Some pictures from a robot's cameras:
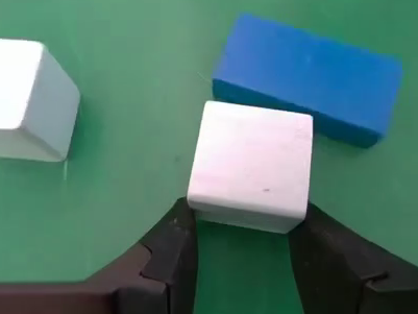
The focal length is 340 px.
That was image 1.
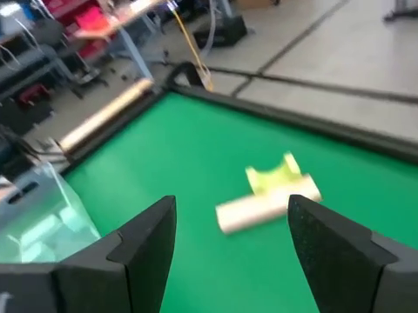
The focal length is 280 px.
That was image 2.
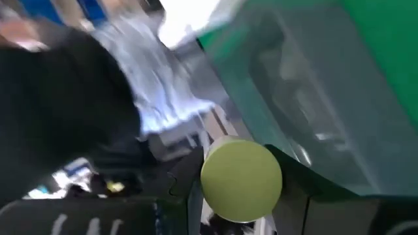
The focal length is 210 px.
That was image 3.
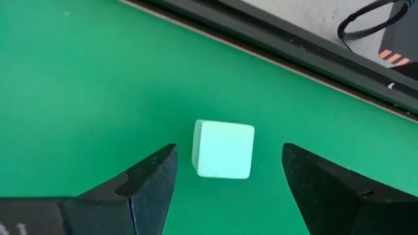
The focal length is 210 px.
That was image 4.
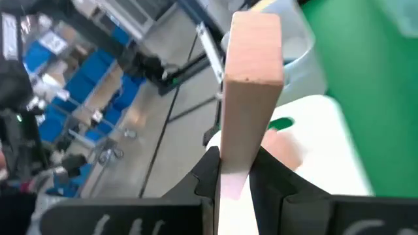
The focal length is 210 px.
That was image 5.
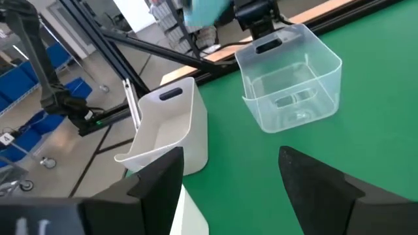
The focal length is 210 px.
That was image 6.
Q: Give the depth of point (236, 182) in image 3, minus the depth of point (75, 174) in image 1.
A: -1.7 inches
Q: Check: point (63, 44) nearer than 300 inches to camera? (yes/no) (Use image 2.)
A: yes
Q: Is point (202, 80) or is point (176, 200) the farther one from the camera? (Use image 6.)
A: point (202, 80)
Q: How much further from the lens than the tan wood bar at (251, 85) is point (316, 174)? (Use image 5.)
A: 6.5 inches
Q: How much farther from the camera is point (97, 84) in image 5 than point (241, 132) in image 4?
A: 108.9 inches
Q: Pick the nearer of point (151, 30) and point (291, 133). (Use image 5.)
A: point (291, 133)
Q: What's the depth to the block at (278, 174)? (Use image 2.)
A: 13.9 inches
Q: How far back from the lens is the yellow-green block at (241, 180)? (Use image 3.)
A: 3.0 inches
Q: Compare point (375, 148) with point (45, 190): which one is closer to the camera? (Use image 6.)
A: point (375, 148)
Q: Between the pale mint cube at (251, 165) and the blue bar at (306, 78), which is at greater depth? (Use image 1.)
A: the blue bar
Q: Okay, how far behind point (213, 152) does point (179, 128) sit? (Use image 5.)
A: 80.2 inches
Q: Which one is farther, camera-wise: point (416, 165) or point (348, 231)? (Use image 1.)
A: point (416, 165)
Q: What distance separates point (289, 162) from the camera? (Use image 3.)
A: 3.2 inches
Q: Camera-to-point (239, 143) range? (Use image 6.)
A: 14.1 inches
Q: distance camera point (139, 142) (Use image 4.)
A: 5.2 inches
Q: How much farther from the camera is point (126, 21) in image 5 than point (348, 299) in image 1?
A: 126.5 inches
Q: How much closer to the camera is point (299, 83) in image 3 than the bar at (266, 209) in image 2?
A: 4.4 inches
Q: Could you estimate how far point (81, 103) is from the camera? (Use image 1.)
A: 5.1 inches
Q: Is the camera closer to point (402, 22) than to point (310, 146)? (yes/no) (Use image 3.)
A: yes
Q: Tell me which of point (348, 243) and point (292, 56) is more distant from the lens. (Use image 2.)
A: point (292, 56)
